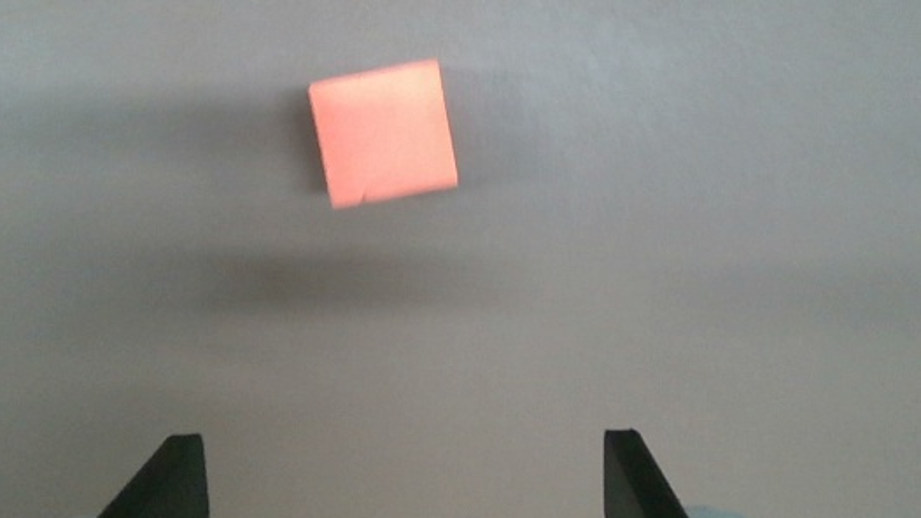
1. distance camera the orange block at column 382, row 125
327 mm
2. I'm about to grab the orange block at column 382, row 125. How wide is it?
63 mm
